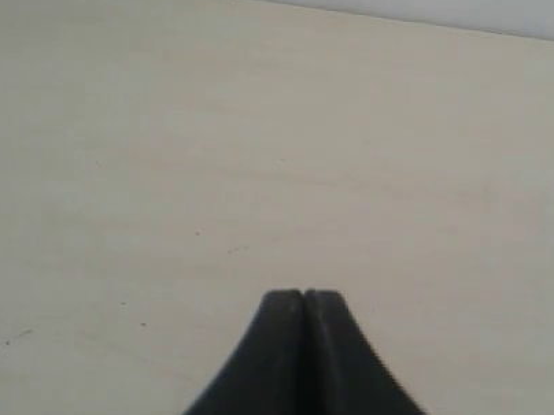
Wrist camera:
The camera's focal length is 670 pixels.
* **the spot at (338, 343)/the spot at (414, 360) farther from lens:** the spot at (414, 360)
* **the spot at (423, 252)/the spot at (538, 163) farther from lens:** the spot at (538, 163)
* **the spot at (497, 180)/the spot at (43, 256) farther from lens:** the spot at (497, 180)
